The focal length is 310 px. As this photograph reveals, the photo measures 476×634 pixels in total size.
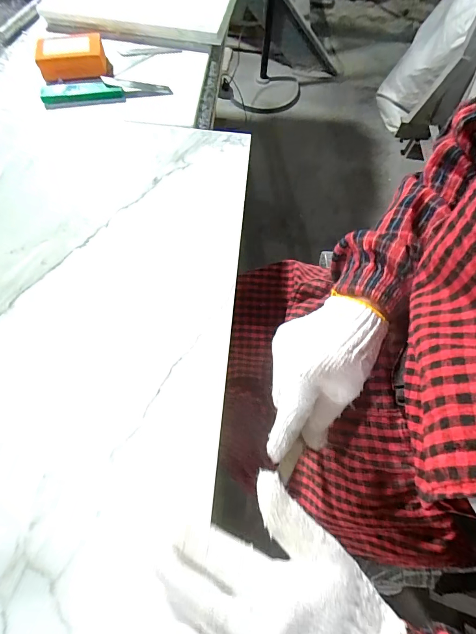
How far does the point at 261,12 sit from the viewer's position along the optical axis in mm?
1993

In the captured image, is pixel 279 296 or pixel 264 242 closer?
pixel 279 296

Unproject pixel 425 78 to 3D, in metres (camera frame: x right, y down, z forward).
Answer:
(0.838, -1.066, 1.401)

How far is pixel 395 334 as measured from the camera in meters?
0.280

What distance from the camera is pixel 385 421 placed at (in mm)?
265

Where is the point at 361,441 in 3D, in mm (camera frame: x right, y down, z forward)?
(109, 110, 278)

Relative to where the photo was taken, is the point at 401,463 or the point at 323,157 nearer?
the point at 401,463

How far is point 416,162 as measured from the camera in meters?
1.510

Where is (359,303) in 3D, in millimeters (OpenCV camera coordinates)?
(103, -11, 265)

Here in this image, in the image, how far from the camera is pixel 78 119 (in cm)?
45.5

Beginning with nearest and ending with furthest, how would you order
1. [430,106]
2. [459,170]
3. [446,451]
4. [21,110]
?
[446,451] → [459,170] → [21,110] → [430,106]

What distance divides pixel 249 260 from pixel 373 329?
3.683ft

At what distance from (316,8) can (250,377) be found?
2763 millimetres

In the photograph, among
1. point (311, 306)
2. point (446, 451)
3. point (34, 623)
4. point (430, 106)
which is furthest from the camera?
point (430, 106)

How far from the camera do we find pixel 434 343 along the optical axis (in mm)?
183

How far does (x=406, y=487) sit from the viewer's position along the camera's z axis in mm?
260

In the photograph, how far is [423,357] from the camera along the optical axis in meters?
0.187

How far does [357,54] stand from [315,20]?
1.330ft

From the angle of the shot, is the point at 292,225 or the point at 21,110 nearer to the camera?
the point at 21,110

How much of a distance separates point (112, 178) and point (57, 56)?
240mm

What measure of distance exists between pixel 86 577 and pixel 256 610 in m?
0.135

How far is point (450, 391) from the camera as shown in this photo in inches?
6.27

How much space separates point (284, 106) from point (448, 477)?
2020 mm
